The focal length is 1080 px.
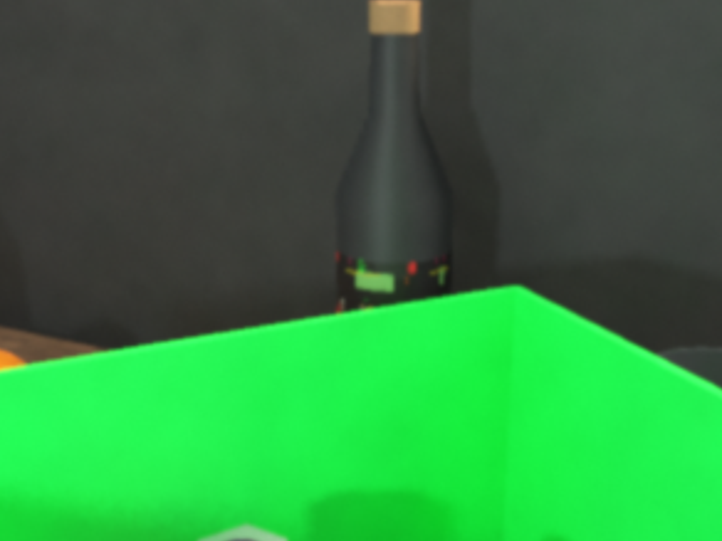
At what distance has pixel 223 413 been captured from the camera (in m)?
0.509

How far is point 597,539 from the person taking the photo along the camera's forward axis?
51.9 centimetres

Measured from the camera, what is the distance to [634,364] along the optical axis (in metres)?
0.477

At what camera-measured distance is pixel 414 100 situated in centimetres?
67.5

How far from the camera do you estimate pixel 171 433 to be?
1.641 ft

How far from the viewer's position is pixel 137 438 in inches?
19.43

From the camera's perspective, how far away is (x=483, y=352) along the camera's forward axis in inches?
22.19

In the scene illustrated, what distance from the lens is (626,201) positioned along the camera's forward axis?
0.730 m

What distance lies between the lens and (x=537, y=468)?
56.2cm
